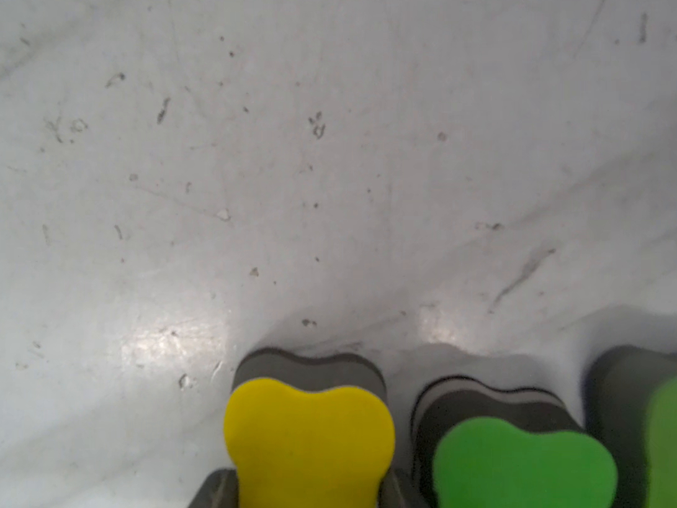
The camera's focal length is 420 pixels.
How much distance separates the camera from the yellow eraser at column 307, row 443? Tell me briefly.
Depth: 8.5 cm.
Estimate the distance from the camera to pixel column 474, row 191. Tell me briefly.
About 9.9 cm from the camera.
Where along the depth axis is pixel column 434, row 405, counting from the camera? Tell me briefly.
10.2 cm from the camera.
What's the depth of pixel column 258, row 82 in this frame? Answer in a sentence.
Its depth is about 9.3 cm.
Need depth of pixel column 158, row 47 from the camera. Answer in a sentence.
It's 9.1 cm away.
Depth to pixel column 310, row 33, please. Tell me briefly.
Approximately 9.1 cm.
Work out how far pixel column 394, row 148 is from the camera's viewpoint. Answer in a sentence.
I'd estimate 9.7 cm.
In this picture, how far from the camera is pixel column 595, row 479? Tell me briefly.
Maybe 9.1 cm.
